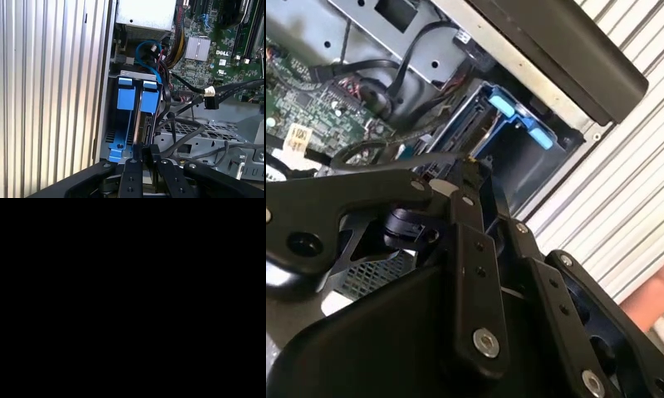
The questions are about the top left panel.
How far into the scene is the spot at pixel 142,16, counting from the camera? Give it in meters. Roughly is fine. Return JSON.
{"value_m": 0.18}
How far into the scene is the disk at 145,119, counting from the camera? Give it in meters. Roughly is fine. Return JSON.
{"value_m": 0.22}
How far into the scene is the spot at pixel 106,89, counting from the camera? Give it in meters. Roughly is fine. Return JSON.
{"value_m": 0.19}
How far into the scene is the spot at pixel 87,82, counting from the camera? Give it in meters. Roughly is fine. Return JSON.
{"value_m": 0.35}
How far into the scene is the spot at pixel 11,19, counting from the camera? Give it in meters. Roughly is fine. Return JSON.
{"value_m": 0.32}
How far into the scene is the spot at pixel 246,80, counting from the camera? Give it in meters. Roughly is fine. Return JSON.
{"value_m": 0.34}
